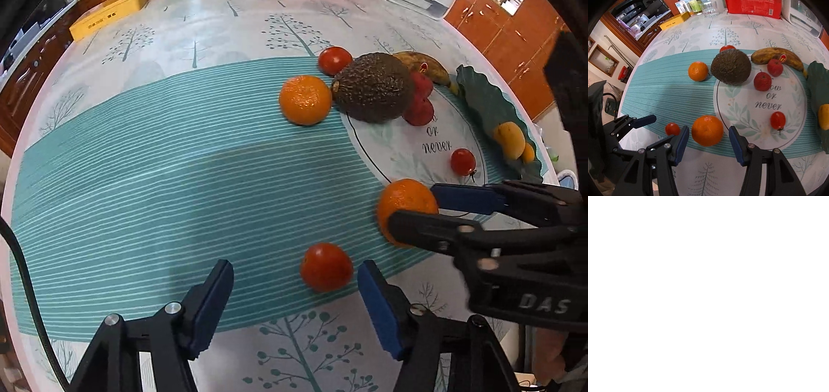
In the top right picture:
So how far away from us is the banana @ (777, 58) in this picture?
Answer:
Approx. 133mm
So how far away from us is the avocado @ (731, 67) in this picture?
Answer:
Approx. 116mm
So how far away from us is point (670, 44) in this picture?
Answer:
Approx. 285mm
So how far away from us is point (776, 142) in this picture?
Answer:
Approx. 113mm
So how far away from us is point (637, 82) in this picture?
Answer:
Approx. 270mm
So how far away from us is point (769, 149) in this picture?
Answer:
Approx. 113mm
